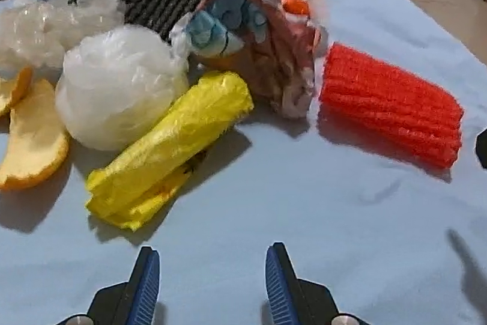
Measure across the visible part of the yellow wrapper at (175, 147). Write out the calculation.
Actual span ≈ 9.4 cm
Opposite edges: (97, 216), (247, 86)
Span in the image = √((247 − 97)² + (216 − 86)²) = 198 px
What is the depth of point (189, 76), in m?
0.19
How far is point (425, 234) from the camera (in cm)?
16.2
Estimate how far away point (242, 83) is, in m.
0.18
